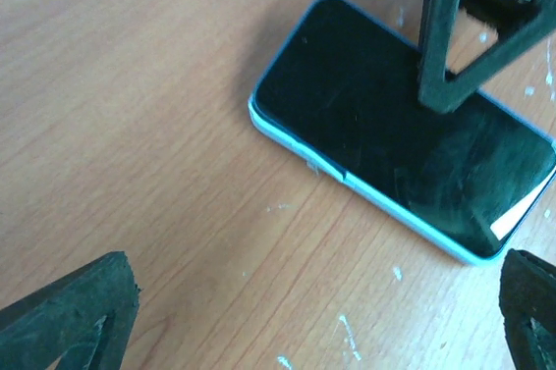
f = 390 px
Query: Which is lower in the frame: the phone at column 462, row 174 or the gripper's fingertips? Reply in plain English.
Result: The gripper's fingertips are lower in the frame.
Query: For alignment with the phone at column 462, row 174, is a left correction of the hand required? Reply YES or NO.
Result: NO
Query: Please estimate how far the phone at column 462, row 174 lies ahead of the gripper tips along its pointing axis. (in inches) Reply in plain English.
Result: Depth-wise, along the approach, the phone at column 462, row 174 lies in front of the fingers by 3.8 inches.
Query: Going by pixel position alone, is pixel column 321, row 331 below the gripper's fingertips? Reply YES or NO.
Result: YES.
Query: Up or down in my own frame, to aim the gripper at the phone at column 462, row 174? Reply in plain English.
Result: In the gripper's frame, the vertical direction toward the phone at column 462, row 174 is down.
